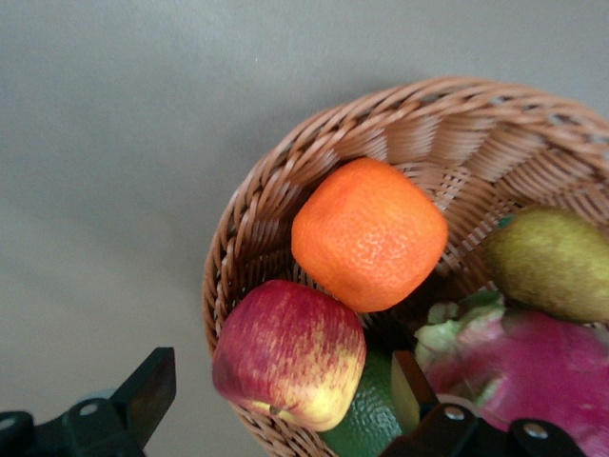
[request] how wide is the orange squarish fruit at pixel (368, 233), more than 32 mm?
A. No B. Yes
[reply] B
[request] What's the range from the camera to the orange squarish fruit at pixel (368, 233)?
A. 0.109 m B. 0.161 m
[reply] B
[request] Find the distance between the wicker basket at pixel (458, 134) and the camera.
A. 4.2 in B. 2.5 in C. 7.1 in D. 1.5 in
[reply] C
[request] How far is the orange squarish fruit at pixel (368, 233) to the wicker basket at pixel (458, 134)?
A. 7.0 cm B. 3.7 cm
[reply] A
